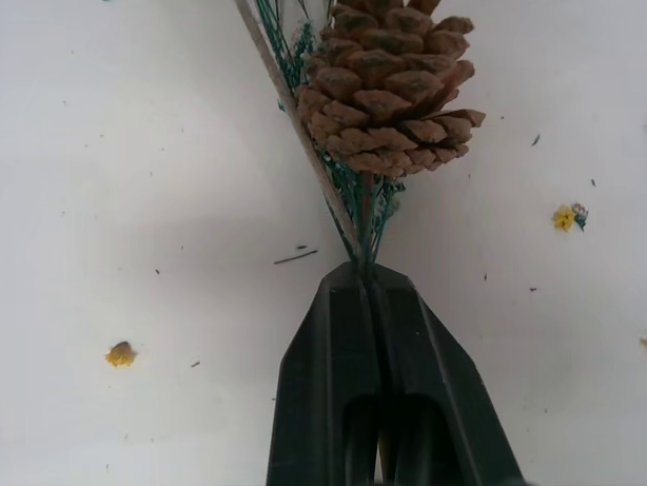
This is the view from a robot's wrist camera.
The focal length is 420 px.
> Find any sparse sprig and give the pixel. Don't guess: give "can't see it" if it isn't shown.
column 367, row 213
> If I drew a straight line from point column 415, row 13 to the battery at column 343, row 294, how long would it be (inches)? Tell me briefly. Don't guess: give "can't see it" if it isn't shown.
can't see it
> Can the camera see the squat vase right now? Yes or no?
No
